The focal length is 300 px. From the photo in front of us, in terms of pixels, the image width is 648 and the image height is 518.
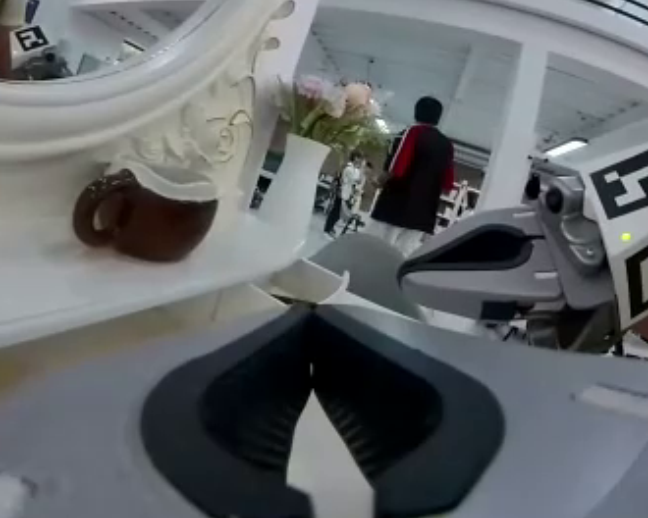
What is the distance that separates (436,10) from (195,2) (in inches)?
108.58

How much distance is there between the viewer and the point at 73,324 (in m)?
0.14

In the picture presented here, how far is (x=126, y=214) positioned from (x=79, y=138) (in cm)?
7.4

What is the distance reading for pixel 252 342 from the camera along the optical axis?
8.9 cm

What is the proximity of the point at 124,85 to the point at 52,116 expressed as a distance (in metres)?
0.07

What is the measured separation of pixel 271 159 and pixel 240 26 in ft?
0.80

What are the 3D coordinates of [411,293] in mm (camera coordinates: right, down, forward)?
(57, 24, 201)

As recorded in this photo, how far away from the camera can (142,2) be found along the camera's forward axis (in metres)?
2.54

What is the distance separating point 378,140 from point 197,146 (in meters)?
0.32

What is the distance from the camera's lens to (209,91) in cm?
27.5

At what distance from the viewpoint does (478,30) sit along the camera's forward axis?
1.69 metres

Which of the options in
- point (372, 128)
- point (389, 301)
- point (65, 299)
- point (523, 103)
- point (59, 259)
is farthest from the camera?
point (523, 103)

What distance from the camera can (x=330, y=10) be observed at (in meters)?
2.12

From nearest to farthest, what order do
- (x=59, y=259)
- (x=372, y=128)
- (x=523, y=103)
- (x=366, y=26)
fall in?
(x=59, y=259) < (x=372, y=128) < (x=523, y=103) < (x=366, y=26)

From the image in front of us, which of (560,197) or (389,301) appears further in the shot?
(389,301)

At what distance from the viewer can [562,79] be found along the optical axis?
196.5cm

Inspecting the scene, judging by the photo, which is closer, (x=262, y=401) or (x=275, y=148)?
(x=262, y=401)

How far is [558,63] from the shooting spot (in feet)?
5.59

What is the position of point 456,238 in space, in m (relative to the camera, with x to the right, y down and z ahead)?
(0.100, -0.012, 0.220)

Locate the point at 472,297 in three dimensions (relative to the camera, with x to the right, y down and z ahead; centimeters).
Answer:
(8.9, 2.7, 17.8)

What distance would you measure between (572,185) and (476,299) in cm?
10.0

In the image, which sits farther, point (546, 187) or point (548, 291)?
point (546, 187)

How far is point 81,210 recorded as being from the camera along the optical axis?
146mm
